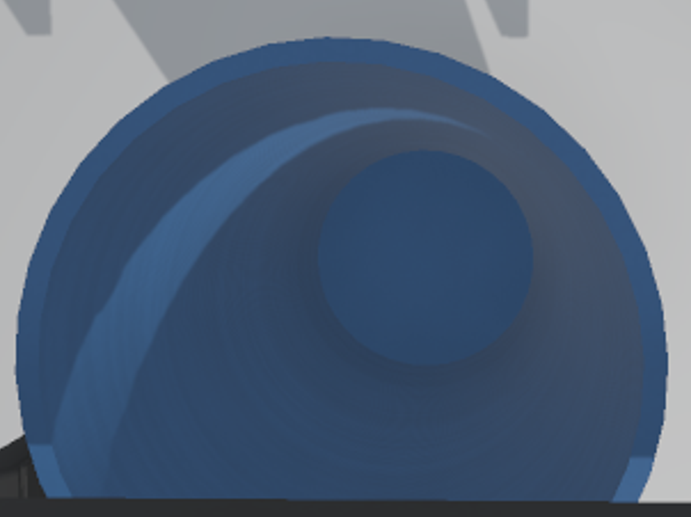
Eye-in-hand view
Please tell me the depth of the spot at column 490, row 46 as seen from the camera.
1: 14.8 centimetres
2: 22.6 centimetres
2
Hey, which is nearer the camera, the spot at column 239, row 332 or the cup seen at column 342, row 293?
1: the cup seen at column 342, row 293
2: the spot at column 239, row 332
2
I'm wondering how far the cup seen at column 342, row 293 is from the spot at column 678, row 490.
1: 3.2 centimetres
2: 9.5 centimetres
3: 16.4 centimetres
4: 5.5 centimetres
2
